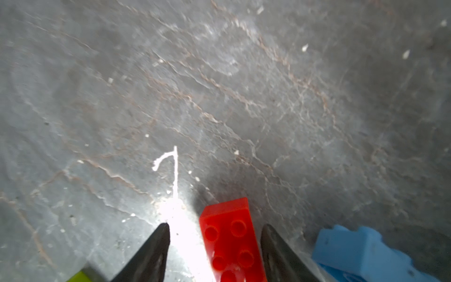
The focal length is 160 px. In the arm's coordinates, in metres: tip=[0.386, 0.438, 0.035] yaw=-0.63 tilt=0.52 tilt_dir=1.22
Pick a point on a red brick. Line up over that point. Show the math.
Red brick: pixel (229, 239)
Going straight down, the gripper lands at: (214, 230)
Error right in the picture ≈ 0.009 m
Error up in the picture ≈ -0.004 m
Picture right, in the arm's axes = (cos(yaw), sin(yaw)) = (cos(-0.63), sin(-0.63)) = (0.808, -0.589)
Picture up, in the arm's axes = (-sin(yaw), cos(yaw)) = (0.589, 0.808)
Move = error right × picture right + error up × picture up = 0.009 × (0.808, -0.589) + (-0.004) × (0.589, 0.808) = (0.005, -0.009) m
Target = tip + move = (0.386, 0.438) + (0.005, -0.009) = (0.391, 0.429) m
Distance to move = √(0.005² + (-0.009)²) = 0.010 m
Lined up before the move (within 0.02 m)? 0.010 < 0.02, so yes
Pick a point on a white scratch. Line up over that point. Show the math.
White scratch: pixel (174, 166)
Going straight down, the gripper lands at: (214, 230)
Error right in the picture ≈ -0.034 m
Error up in the picture ≈ 0.033 m
Picture right, in the arm's axes = (cos(yaw), sin(yaw)) = (cos(-0.63), sin(-0.63)) = (0.808, -0.589)
Picture up, in the arm's axes = (-sin(yaw), cos(yaw)) = (0.589, 0.808)
Move = error right × picture right + error up × picture up = -0.034 × (0.808, -0.589) + 0.033 × (0.589, 0.808) = (-0.008, 0.047) m
Target = tip + move = (0.386, 0.438) + (-0.008, 0.047) = (0.378, 0.485) m
Distance to move = √((-0.008)² + 0.047²) = 0.048 m
Lined up before the move (within 0.02 m)? 0.048 ≥ 0.02, so no
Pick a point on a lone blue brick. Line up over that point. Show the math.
Lone blue brick: pixel (354, 252)
Going straight down, the gripper lands at: (214, 230)
Error right in the picture ≈ 0.071 m
Error up in the picture ≈ -0.002 m
Picture right, in the arm's axes = (cos(yaw), sin(yaw)) = (cos(-0.63), sin(-0.63)) = (0.808, -0.589)
Picture up, in the arm's axes = (-sin(yaw), cos(yaw)) = (0.589, 0.808)
Move = error right × picture right + error up × picture up = 0.071 × (0.808, -0.589) + (-0.002) × (0.589, 0.808) = (0.056, -0.043) m
Target = tip + move = (0.386, 0.438) + (0.056, -0.043) = (0.442, 0.395) m
Distance to move = √(0.056² + (-0.043)²) = 0.071 m
Lined up before the move (within 0.02 m)? 0.071 ≥ 0.02, so no
